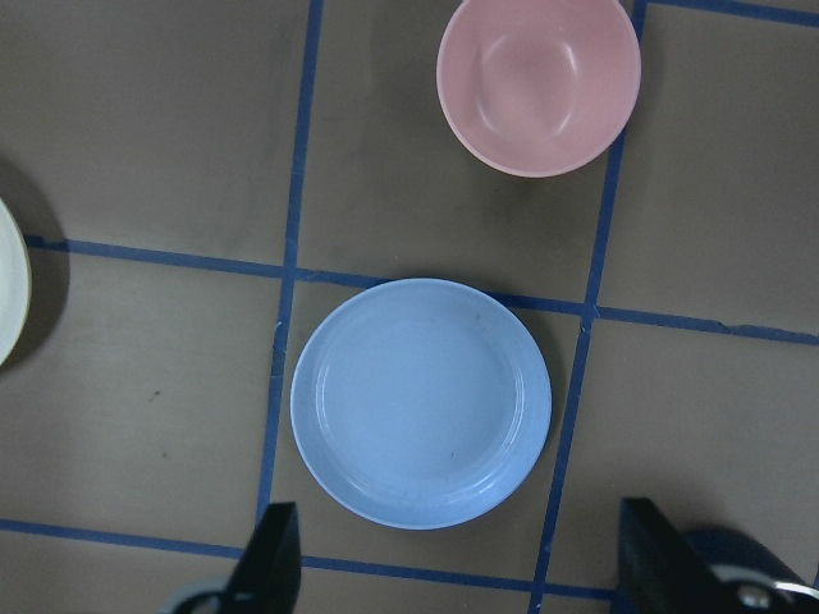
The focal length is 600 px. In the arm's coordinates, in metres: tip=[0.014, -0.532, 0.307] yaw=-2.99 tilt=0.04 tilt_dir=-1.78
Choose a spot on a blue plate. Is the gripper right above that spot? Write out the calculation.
Blue plate: at (422, 393)
Spot straight below the gripper: (423, 349)
Gap right in the image: about -0.001 m
Gap up in the image: about -0.035 m
Image right, in the arm's axes = (cos(yaw), sin(yaw)) = (cos(-2.99), sin(-2.99)) = (-0.989, -0.151)
Image up, in the arm's axes = (-sin(yaw), cos(yaw)) = (0.151, -0.989)
Move = gap right * image right + gap up * image up = -0.001 * (-0.989, -0.151) + (-0.035) * (0.151, -0.989) = (-0.004, 0.035) m
New position = tip + move = (0.014, -0.532) + (-0.004, 0.035) = (0.010, -0.497) m
Length of the move = sqrt((-0.004)^2 + 0.035^2) = 0.035 m
Lined up (within 0.02 m)? 0.035 >= 0.02, so no
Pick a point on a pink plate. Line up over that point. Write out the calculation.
Pink plate: at (539, 76)
Spot straight below the gripper: (423, 349)
Gap right in the image: about 0.088 m
Gap up in the image: about 0.205 m
Image right, in the arm's axes = (cos(yaw), sin(yaw)) = (cos(-2.99), sin(-2.99)) = (-0.989, -0.151)
Image up, in the arm's axes = (-sin(yaw), cos(yaw)) = (0.151, -0.989)
Move = gap right * image right + gap up * image up = 0.088 * (-0.989, -0.151) + 0.205 * (0.151, -0.989) = (-0.056, -0.216) m
New position = tip + move = (0.014, -0.532) + (-0.056, -0.216) = (-0.042, -0.748) m
Length of the move = sqrt((-0.056)^2 + (-0.216)^2) = 0.223 m
Lined up before moving (within 0.02 m)? 0.223 >= 0.02, so no
